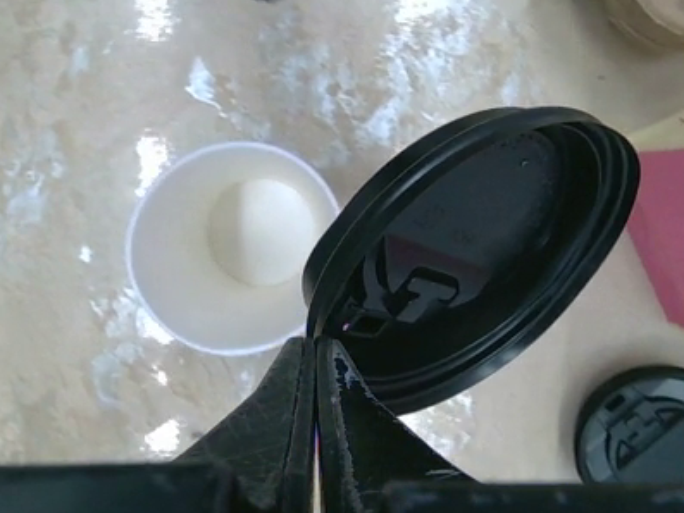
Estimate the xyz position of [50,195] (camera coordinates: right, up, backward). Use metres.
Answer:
(-0.166, 0.035, -0.380)

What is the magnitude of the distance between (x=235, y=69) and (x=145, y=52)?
0.166ft

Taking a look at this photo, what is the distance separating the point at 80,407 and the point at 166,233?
150 millimetres

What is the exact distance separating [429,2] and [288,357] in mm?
295

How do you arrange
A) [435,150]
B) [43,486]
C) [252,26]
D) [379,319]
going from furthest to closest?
[252,26] > [379,319] > [435,150] > [43,486]

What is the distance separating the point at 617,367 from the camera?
0.391 meters

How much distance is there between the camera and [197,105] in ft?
1.233

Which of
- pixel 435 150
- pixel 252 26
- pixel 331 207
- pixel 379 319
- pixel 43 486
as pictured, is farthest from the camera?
pixel 252 26

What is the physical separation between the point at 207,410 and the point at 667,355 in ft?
0.878

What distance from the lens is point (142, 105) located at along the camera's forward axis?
1.233 ft

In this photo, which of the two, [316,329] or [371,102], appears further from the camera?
[371,102]

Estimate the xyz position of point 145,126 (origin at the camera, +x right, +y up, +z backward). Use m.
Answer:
(-0.110, 0.073, -0.377)

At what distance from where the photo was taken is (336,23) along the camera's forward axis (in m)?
0.372

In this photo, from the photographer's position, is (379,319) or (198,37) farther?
(198,37)

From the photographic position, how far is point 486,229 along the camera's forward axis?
17.0 cm

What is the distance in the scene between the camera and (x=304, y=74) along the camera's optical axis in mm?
375

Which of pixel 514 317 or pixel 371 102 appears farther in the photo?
pixel 371 102

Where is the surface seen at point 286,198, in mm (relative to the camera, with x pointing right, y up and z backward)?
(-31, 32, -381)

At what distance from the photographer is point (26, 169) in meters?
0.379

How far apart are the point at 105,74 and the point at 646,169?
28.6cm

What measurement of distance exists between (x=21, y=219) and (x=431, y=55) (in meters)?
0.248

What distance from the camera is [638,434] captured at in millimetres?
373

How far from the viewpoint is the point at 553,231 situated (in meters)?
0.177
